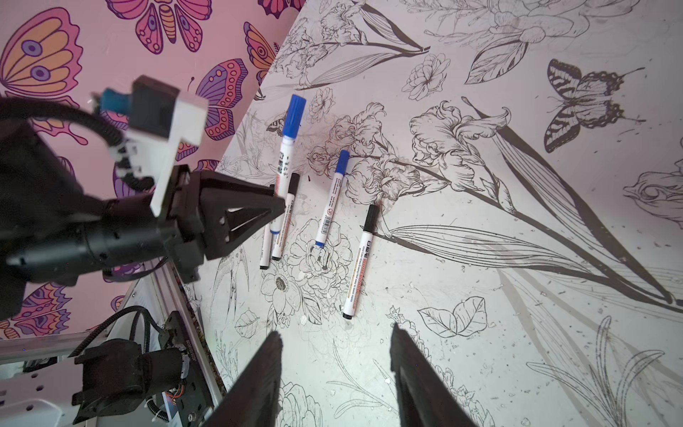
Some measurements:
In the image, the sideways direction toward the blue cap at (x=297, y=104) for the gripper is left.
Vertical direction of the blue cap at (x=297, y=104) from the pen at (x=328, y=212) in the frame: up
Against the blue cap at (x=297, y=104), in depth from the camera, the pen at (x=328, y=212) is farther.
